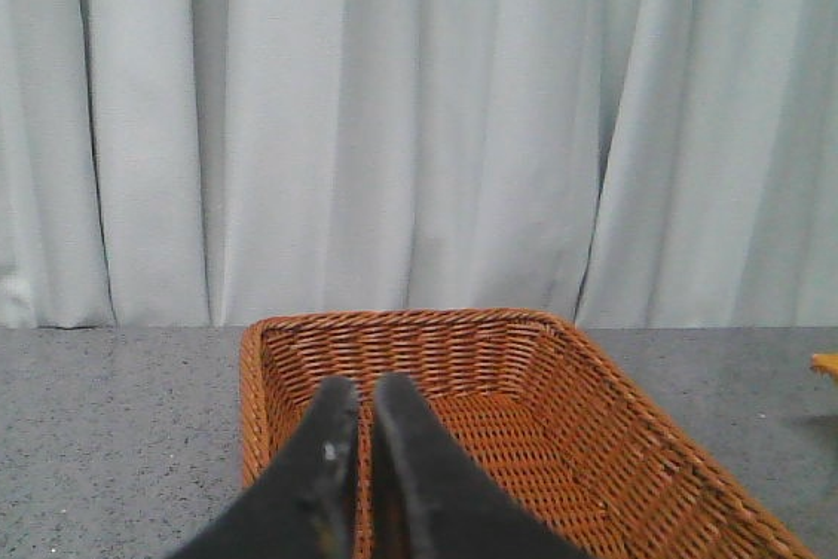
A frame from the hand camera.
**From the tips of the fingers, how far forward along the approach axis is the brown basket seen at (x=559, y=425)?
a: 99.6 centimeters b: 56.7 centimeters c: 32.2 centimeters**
c

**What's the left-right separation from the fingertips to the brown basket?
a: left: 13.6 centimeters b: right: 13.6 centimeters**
b

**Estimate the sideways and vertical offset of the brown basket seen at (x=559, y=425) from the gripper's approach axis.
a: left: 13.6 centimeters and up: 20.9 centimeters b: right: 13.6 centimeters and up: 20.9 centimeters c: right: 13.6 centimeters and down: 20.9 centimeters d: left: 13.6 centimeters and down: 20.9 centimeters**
c

